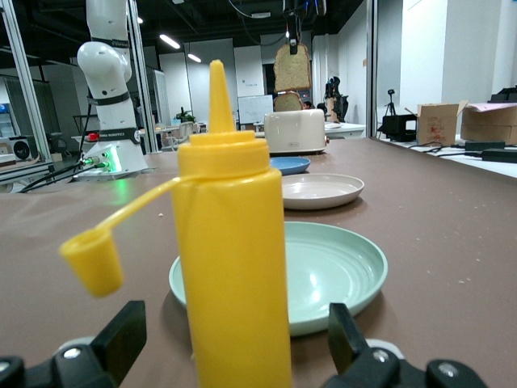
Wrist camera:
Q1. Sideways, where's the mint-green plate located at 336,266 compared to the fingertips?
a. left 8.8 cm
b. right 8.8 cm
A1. b

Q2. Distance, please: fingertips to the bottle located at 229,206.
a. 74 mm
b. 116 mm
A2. a

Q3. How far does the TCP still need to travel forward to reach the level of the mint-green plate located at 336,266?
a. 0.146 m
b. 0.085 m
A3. a

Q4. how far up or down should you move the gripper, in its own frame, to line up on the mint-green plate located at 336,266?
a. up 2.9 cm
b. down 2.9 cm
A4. b

